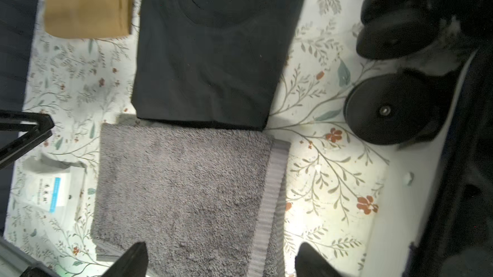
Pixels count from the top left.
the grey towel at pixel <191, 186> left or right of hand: Left
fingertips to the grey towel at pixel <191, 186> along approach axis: 5.1 inches
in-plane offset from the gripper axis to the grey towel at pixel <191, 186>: 1.4 inches left, then 2.5 inches down
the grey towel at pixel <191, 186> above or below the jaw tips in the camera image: Above
